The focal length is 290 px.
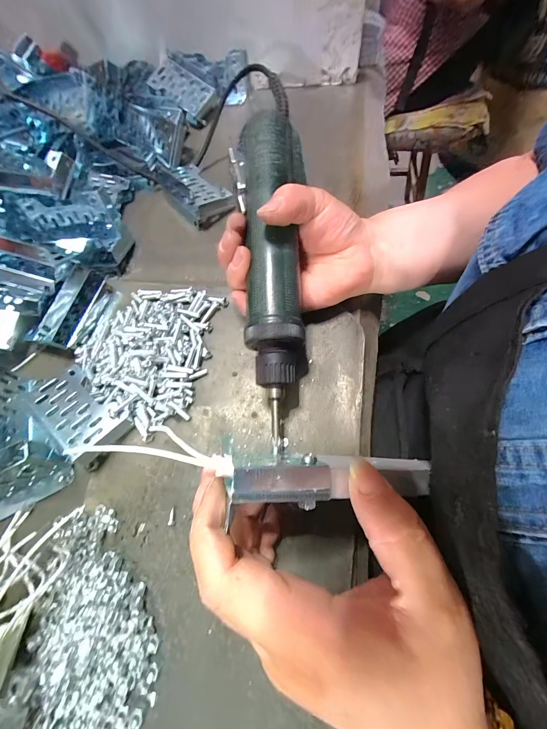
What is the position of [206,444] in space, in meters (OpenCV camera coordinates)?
(-0.049, 0.059, 0.216)

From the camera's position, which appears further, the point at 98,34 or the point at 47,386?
the point at 98,34

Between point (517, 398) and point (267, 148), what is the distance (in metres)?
0.224

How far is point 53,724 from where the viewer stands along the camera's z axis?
0.546ft

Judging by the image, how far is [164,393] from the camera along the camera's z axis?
23.3 cm

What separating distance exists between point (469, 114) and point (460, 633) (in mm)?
1190

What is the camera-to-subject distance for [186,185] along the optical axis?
1.019ft

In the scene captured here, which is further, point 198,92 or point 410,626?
point 198,92

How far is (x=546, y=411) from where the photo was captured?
11.8cm

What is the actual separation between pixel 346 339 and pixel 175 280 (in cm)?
17.4

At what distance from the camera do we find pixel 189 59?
0.370 m

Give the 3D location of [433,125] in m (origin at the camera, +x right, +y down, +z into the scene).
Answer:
(0.459, -0.685, 0.840)

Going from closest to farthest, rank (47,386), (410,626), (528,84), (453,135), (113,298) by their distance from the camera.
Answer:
1. (410,626)
2. (47,386)
3. (113,298)
4. (453,135)
5. (528,84)

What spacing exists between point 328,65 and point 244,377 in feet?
1.435

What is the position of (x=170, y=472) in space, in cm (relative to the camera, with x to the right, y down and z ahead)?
(-7.5, 7.8, 21.3)

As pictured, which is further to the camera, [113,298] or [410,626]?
[113,298]

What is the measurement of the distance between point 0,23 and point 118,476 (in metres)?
0.615

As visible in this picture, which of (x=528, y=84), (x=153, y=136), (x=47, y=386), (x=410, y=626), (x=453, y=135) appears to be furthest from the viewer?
(x=528, y=84)

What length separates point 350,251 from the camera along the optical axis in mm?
221

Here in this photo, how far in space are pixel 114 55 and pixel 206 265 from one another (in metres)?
0.372

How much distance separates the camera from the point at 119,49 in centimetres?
39.5

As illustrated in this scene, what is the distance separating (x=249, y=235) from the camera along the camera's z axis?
21.2 cm

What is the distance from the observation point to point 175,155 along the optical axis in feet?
1.158
